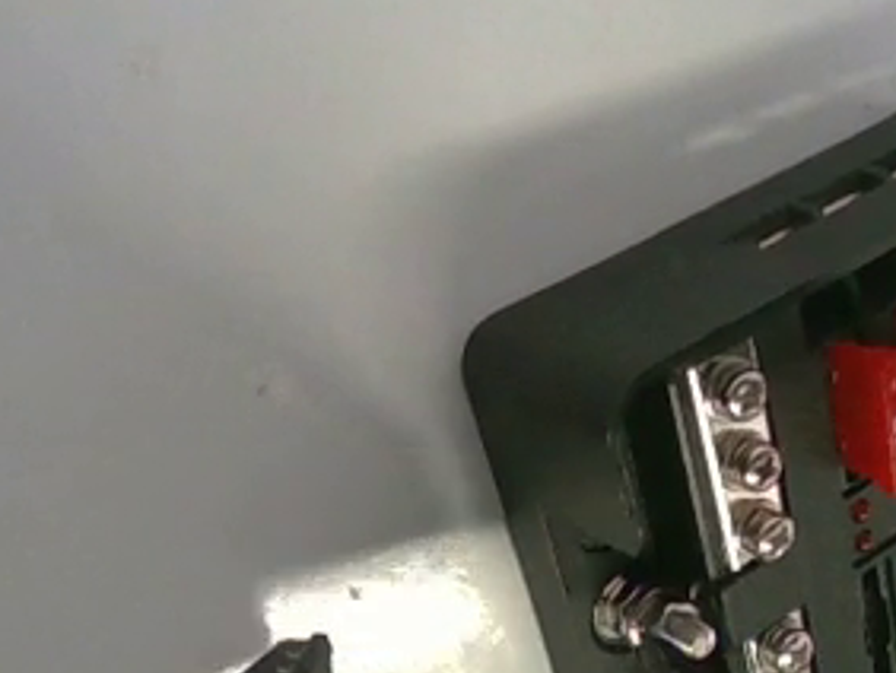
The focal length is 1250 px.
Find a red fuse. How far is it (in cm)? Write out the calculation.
Pixel: (872, 379)
Opposite edges: (867, 346), (884, 491)
Span in the image = √((884 - 867)² + (491 - 346)²) = 146 px
Real span ≈ 1.9 cm
Depth = focal length × real span / span in the image = 1250 × 1.9 / 146 = 16.3 cm
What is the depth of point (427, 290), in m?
0.151
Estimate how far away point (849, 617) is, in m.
0.169
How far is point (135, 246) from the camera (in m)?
0.132
